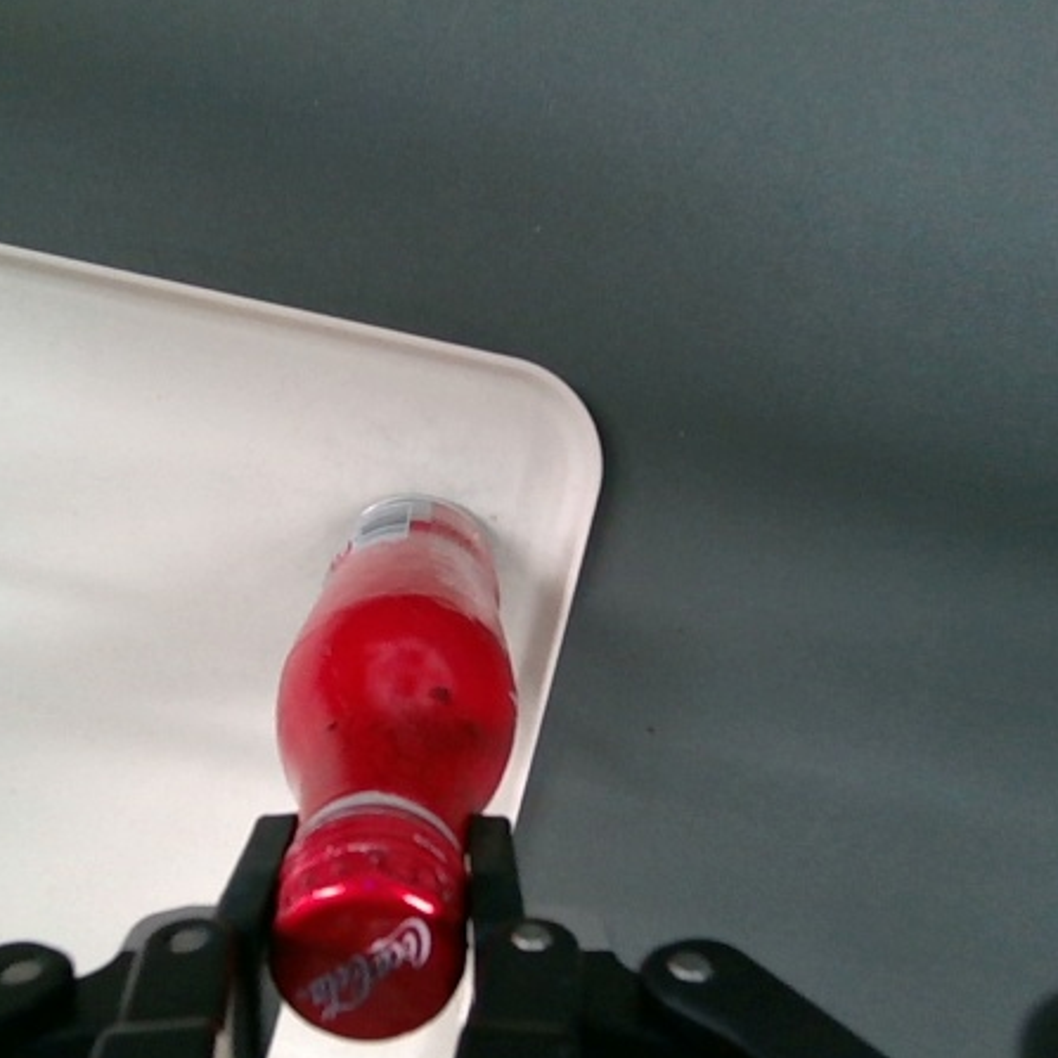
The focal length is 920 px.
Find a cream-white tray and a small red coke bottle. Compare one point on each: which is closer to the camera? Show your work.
Cream-white tray: at (17, 581), depth ~ 30.8 cm
Small red coke bottle: at (396, 708), depth ~ 15.9 cm
Depths: 15.9 < 30.8
Closer: small red coke bottle
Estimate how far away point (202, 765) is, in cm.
31.5
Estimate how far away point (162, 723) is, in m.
0.313
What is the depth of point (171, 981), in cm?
10.0
